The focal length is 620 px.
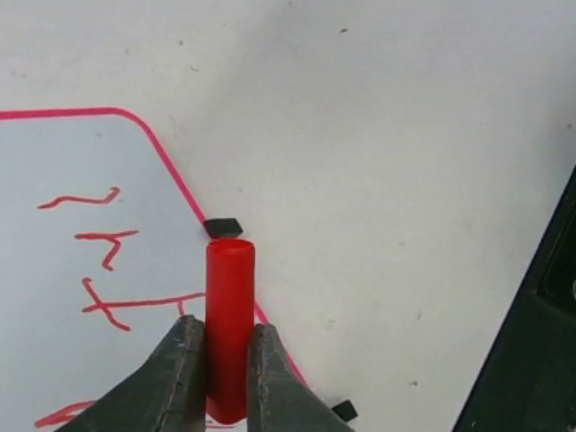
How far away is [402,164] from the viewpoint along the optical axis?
1.665 ft

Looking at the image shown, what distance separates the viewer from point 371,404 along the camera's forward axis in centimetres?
42.5

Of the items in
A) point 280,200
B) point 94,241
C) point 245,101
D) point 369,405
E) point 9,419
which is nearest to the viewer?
point 9,419

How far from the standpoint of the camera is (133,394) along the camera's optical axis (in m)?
0.09

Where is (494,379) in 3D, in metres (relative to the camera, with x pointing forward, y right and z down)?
(0.443, 0.147, 0.118)

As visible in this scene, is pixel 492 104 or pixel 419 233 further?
pixel 492 104

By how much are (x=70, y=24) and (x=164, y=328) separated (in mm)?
301

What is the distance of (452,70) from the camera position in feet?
1.81

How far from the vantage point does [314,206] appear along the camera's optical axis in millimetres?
481

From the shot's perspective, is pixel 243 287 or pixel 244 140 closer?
pixel 243 287

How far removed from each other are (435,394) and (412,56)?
0.29m

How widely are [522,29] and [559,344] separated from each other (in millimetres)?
290

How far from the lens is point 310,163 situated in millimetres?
496

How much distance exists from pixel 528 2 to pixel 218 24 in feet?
0.95

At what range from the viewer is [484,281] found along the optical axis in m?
0.47

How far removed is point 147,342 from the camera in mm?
344

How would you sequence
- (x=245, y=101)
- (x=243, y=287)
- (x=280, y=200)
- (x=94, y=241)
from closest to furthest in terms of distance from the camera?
1. (x=243, y=287)
2. (x=94, y=241)
3. (x=280, y=200)
4. (x=245, y=101)

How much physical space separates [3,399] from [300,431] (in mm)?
246

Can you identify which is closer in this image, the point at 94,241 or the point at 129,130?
the point at 94,241

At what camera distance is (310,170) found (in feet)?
1.62

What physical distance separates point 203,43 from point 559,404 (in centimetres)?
39.6

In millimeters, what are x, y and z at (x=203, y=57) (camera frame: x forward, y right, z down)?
(524, -72, -131)

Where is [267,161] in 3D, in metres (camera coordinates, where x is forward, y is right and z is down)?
(0.491, -0.017, -0.042)
